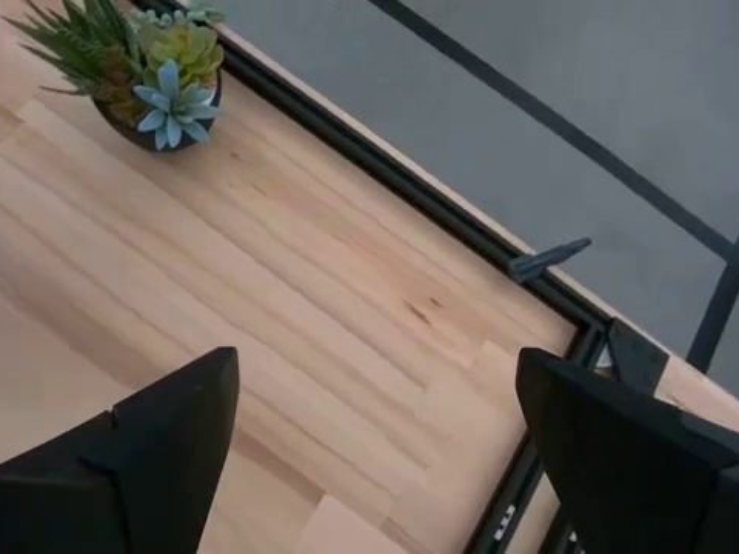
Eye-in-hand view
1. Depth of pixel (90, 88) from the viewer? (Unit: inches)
13.5 in
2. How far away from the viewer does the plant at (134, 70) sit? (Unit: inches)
13.5 in
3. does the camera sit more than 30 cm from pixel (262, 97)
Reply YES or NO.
YES
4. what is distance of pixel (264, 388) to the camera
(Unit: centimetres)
39.7 cm
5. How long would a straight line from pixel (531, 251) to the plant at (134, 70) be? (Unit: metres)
0.368 m
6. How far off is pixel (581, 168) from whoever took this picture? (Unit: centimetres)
163.0 cm
